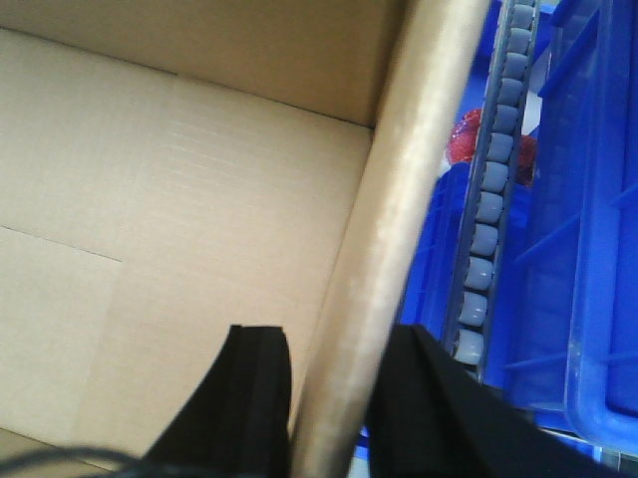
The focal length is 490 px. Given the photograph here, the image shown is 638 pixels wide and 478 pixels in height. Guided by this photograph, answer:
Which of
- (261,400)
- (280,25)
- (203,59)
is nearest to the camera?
(261,400)

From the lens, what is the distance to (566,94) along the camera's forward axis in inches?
16.93

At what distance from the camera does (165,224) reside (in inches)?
12.36

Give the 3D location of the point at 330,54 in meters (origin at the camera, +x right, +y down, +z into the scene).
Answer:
(0.006, -0.080, 0.237)

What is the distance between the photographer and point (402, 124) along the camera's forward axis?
95 millimetres

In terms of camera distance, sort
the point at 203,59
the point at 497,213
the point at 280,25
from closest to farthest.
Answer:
1. the point at 280,25
2. the point at 203,59
3. the point at 497,213

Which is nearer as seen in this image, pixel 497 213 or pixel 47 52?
pixel 47 52

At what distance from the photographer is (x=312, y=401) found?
0.09m

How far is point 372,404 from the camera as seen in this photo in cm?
9.5

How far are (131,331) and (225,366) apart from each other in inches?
9.32

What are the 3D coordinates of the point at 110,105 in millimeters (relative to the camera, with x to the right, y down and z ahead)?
(-135, -76, 324)

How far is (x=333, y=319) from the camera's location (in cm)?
9.5

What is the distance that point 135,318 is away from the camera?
12.08 inches

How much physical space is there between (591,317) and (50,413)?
1.023ft

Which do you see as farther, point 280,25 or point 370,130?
point 370,130

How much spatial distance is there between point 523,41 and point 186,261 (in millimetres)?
460

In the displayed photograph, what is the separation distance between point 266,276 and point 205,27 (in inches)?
5.79

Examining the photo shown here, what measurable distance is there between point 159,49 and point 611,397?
0.978 feet

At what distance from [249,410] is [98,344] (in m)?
0.26

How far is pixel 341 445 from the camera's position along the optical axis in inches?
3.53

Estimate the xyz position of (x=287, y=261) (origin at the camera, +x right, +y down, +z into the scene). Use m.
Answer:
(-0.019, 0.026, 0.311)

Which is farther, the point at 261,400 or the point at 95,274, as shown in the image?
the point at 95,274

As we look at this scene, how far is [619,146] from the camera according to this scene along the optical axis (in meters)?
0.28
